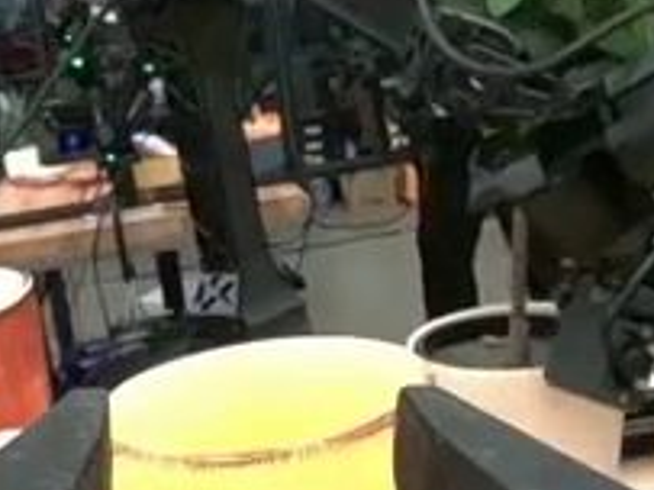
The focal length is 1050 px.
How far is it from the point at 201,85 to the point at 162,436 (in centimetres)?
45.7

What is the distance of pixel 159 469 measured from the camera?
9.33 inches

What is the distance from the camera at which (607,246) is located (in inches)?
22.44

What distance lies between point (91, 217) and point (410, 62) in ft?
5.347

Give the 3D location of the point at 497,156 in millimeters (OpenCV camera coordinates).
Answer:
(90, -48, 594)

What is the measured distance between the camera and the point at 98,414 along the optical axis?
0.313 ft

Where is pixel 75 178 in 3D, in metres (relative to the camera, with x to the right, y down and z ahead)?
(-0.624, -0.163, 2.520)

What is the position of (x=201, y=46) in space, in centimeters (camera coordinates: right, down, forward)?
(-8.5, -13.1, 68.7)

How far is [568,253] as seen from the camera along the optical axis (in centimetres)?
57.8

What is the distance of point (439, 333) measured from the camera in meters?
0.714

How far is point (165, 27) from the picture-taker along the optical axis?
0.680 metres

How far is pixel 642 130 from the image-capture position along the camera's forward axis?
547 mm

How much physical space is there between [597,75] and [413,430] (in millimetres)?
507

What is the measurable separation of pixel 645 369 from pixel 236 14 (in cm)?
32.0

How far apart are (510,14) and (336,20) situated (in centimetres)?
10.5

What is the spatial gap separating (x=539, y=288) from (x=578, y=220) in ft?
0.187

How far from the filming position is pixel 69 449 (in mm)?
86

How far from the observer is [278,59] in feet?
2.218
